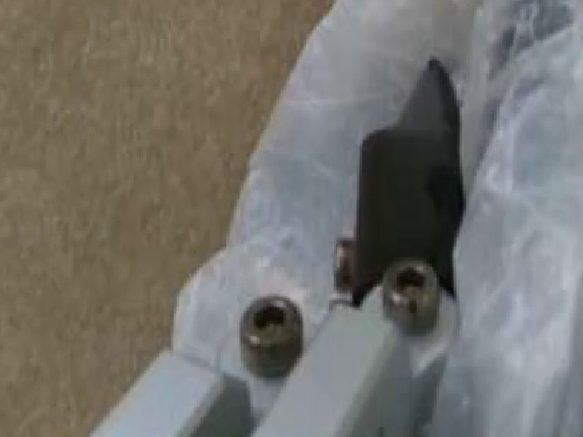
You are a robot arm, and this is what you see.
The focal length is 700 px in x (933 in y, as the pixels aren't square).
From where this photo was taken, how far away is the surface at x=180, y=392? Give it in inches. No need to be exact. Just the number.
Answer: 3
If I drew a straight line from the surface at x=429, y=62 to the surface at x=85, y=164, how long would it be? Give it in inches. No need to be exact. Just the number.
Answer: 11
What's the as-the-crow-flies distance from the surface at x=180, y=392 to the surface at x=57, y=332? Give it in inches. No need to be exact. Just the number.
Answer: 12
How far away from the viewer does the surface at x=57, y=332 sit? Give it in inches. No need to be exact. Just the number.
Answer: 14
